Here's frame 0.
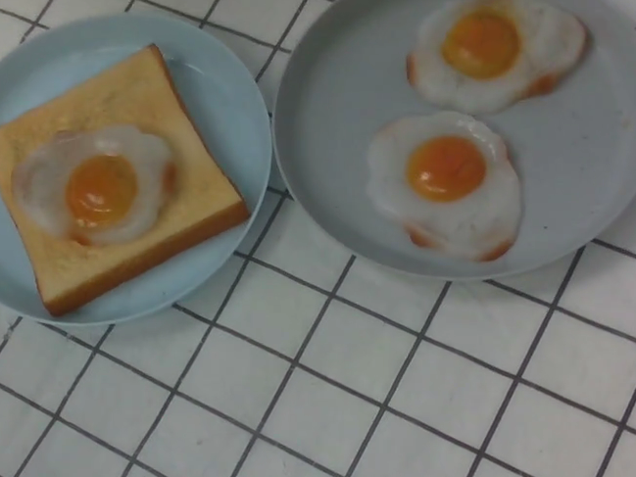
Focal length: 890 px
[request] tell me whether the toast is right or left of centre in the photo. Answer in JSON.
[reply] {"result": "left"}
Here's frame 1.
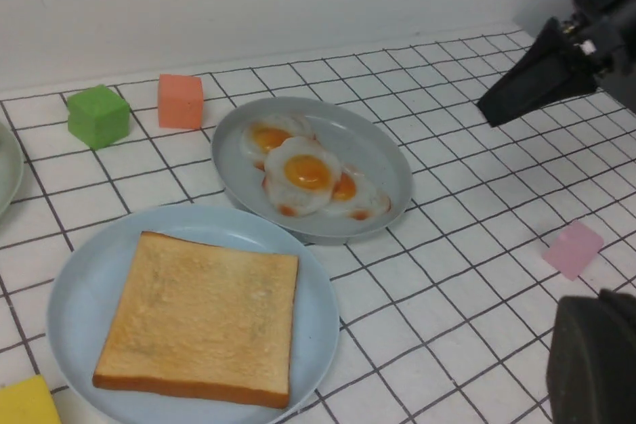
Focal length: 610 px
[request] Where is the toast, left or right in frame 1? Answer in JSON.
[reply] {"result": "left"}
